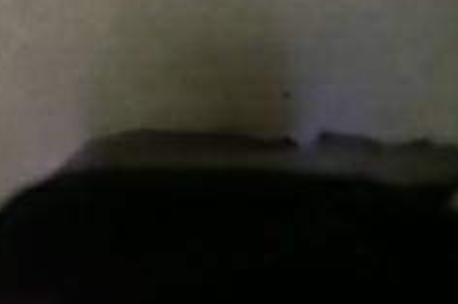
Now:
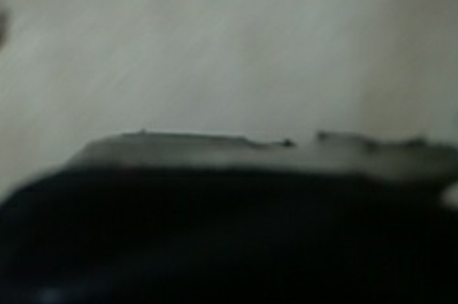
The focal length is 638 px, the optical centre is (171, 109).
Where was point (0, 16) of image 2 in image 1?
out of view
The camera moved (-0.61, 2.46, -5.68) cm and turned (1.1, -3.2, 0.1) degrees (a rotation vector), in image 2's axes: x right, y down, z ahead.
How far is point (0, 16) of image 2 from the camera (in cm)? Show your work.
In image 1: out of view, so can't triangulate
Depth by eye ≈ 11.9 cm
